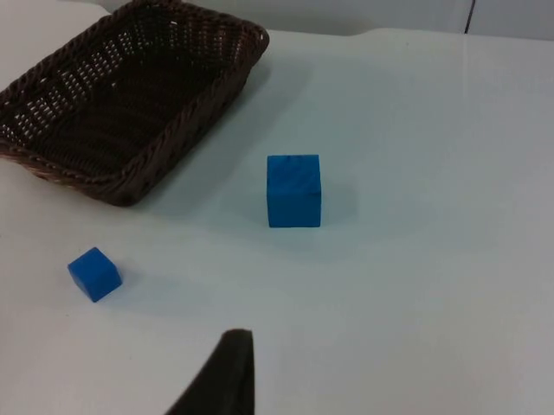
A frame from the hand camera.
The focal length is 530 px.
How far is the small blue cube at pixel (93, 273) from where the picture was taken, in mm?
445 mm
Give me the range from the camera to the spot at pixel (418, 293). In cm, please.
45 cm
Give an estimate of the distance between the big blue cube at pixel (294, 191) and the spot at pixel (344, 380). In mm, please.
166 mm
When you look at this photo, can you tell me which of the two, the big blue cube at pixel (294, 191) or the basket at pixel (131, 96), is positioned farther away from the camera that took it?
the basket
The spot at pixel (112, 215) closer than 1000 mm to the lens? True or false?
true
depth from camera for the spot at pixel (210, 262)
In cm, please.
48 cm
